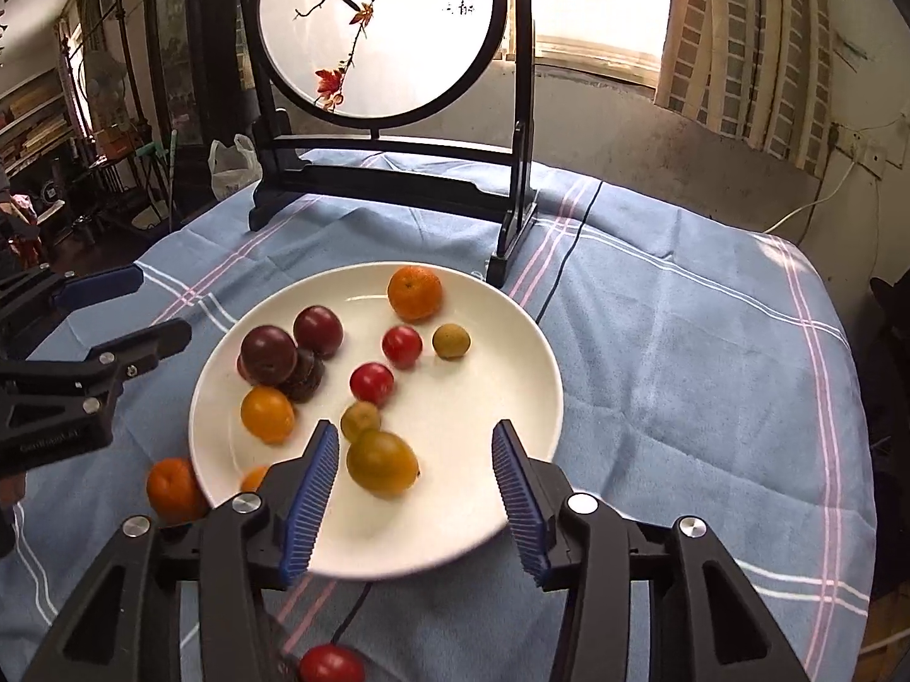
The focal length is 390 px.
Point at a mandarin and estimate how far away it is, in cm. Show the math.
Position in the image: (414, 294)
Edge pixels: (387, 295), (443, 295)
Size in pixels = 443 - 387 = 56 px
Actual size ≈ 4.5 cm
Distance from the camera = focal length × actual size / size in pixels = 390 × 4.5 / 56 = 31.3 cm
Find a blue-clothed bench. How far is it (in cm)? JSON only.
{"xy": [697, 344], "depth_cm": 28.9}
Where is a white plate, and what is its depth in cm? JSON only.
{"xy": [476, 508], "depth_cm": 20.2}
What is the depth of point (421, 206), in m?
0.432
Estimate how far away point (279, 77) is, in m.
0.373
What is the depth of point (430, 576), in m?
0.184
